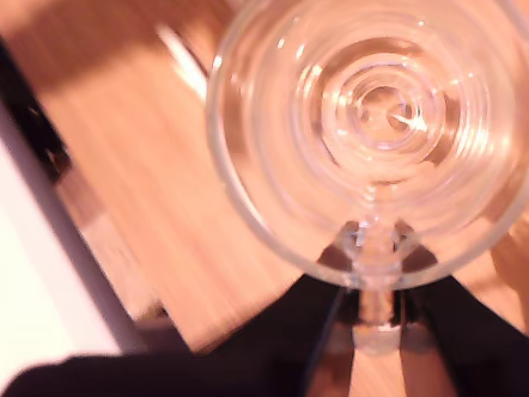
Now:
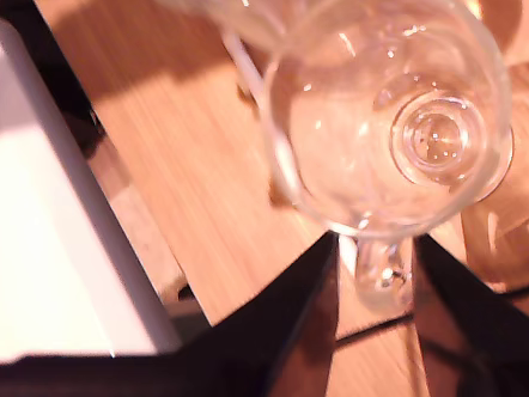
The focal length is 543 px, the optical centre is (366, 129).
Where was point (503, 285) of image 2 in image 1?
hidden
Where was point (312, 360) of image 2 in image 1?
on the gripper
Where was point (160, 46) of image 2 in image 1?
[106, 45]
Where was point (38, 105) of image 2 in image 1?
out of view
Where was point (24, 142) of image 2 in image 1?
out of view
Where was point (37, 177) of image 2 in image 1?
out of view
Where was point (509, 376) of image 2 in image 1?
on the gripper
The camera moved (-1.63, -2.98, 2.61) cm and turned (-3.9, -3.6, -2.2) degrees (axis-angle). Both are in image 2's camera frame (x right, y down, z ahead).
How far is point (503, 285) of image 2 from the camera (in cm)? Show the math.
Same point in image 1: hidden, so can't triangulate
Depth ≈ 22.4 cm
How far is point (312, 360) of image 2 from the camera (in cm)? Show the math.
Same point in image 1: it moves with the camera, so can't triangulate
Depth ≈ 9.8 cm
